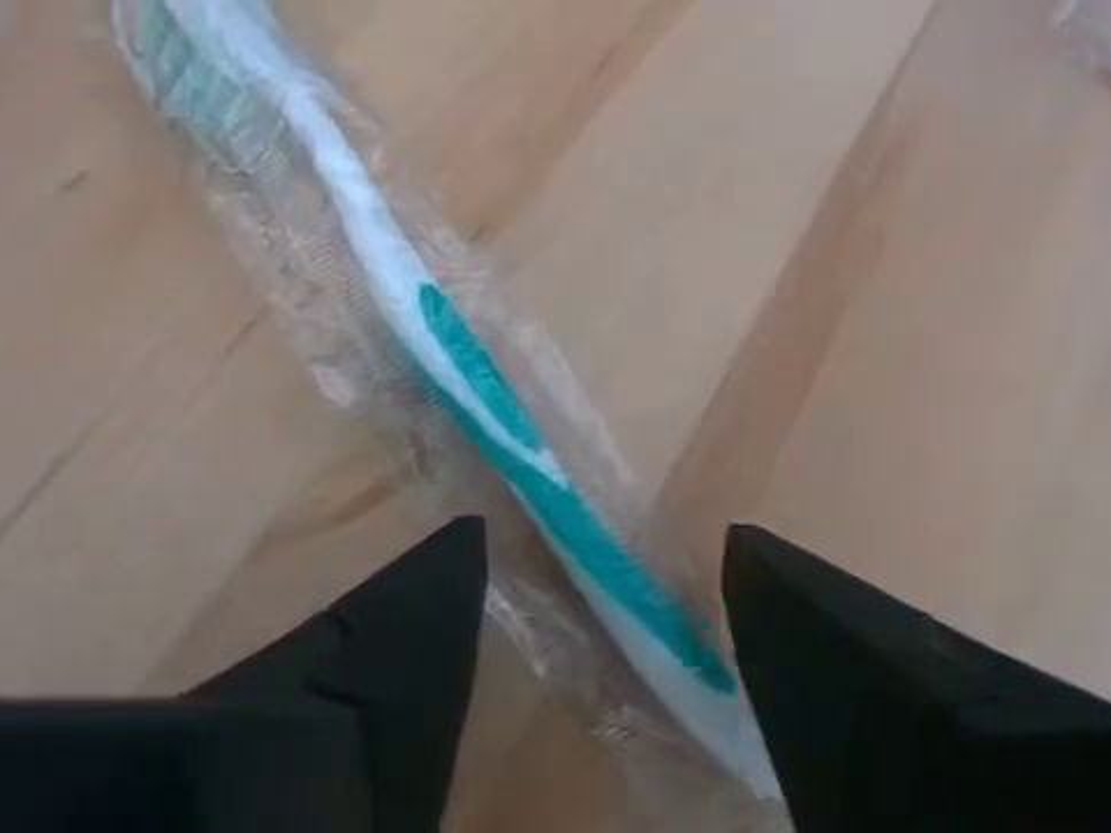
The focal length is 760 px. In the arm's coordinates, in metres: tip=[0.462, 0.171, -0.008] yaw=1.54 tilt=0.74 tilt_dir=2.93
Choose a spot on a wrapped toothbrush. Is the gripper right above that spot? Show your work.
Wrapped toothbrush: pixel (487, 403)
Spot straight below the gripper: (620, 549)
Offset right in the picture ≈ -0.021 m
Offset up in the picture ≈ 0.019 m
Picture right, in the arm's axes = (cos(yaw), sin(yaw)) = (cos(1.54), sin(1.54)) = (0.031, 1.000)
Picture up, in the arm's axes = (-sin(yaw), cos(yaw)) = (-1.000, 0.031)
Move = offset right × picture right + offset up × picture up = -0.021 × (0.031, 1.000) + 0.019 × (-1.000, 0.031) = (-0.020, -0.020) m
Goal = tip + move = (0.462, 0.171) + (-0.020, -0.020) = (0.442, 0.151) m
Distance to move = √((-0.020)² + (-0.020)²) = 0.028 m
Lined up (within 0.02 m)? 0.028 ≥ 0.02, so no
